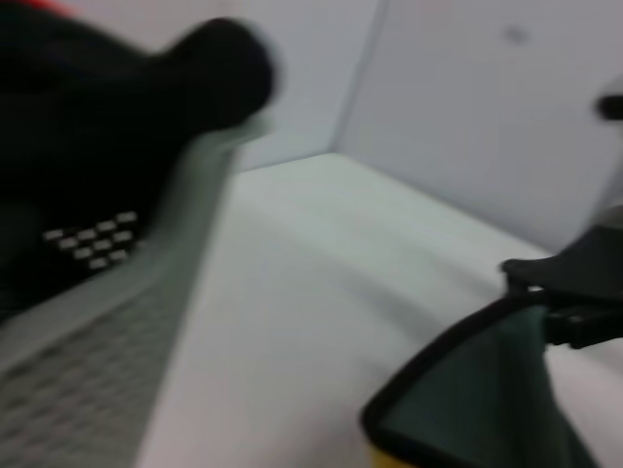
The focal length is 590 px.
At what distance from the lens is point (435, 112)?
88.6cm

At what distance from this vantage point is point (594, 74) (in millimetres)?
810

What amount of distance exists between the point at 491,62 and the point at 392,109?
0.497ft

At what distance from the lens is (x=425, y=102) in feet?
2.907

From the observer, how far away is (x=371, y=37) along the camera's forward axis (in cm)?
87.7

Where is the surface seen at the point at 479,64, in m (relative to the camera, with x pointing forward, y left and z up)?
(0.848, -0.247, 0.244)

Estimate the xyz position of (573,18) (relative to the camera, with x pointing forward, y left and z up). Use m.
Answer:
(0.796, -0.357, 0.291)

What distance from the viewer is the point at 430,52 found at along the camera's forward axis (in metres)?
0.861

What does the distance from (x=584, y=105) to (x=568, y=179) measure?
105 mm

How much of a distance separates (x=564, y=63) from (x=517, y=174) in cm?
16.2

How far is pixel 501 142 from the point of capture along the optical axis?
872 mm

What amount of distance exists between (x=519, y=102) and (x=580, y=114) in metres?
0.083

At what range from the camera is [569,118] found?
836 mm

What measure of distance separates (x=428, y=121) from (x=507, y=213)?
183 millimetres

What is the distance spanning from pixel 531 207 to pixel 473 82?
8.04 inches

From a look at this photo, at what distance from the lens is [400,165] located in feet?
3.047

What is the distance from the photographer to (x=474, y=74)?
85.4 cm

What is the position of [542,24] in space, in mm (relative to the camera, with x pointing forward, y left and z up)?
(809, -321, 286)
